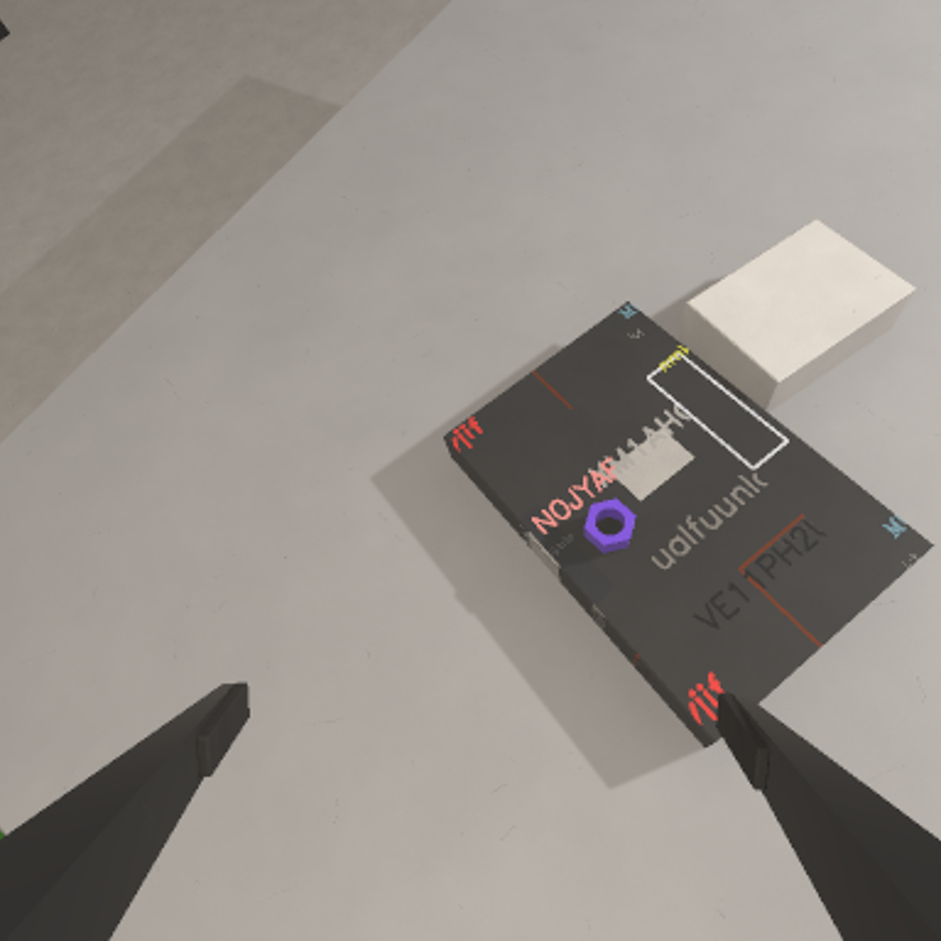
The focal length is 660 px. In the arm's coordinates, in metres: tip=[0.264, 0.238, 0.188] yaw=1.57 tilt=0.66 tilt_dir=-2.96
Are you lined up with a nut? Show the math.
Nut: at (616, 513)
Spot straight below the gripper: (539, 757)
Error right in the image ~ 0.038 m
Error up in the image ~ 0.095 m
Image right, in the arm's axes = (cos(yaw), sin(yaw)) = (cos(1.57), sin(1.57)) = (0.001, 1.000)
Image up, in the arm's axes = (-sin(yaw), cos(yaw)) = (-1.000, 0.001)
Move = error right * image right + error up * image up = 0.038 * (0.001, 1.000) + 0.095 * (-1.000, 0.001) = (-0.095, 0.038) m
New position = tip + move = (0.264, 0.238) + (-0.095, 0.038) = (0.169, 0.276) m
Length of the move = sqrt((-0.095)**2 + 0.038**2) = 0.102 m
Lined up (within 0.02 m)? 0.102 >= 0.02, so no
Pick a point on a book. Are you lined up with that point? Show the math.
Book: at (702, 506)
Spot straight below the gripper: (539, 757)
Error right in the image ~ 0.075 m
Error up in the image ~ 0.100 m
Image right, in the arm's axes = (cos(yaw), sin(yaw)) = (cos(1.57), sin(1.57)) = (0.001, 1.000)
Image up, in the arm's axes = (-sin(yaw), cos(yaw)) = (-1.000, 0.001)
Move = error right * image right + error up * image up = 0.075 * (0.001, 1.000) + 0.100 * (-1.000, 0.001) = (-0.100, 0.075) m
New position = tip + move = (0.264, 0.238) + (-0.100, 0.075) = (0.164, 0.313) m
Length of the move = sqrt((-0.100)**2 + 0.075**2) = 0.125 m
Lined up (within 0.02 m)? 0.125 >= 0.02, so no
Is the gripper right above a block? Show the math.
Block: at (792, 314)
Spot straight below the gripper: (539, 757)
Error right in the image ~ 0.128 m
Error up in the image ~ 0.192 m
Image right, in the arm's axes = (cos(yaw), sin(yaw)) = (cos(1.57), sin(1.57)) = (0.001, 1.000)
Image up, in the arm's axes = (-sin(yaw), cos(yaw)) = (-1.000, 0.001)
Move = error right * image right + error up * image up = 0.128 * (0.001, 1.000) + 0.192 * (-1.000, 0.001) = (-0.192, 0.128) m
New position = tip + move = (0.264, 0.238) + (-0.192, 0.128) = (0.072, 0.366) m
Length of the move = sqrt((-0.192)**2 + 0.128**2) = 0.231 m
Lined up (within 0.02 m)? 0.231 >= 0.02, so no
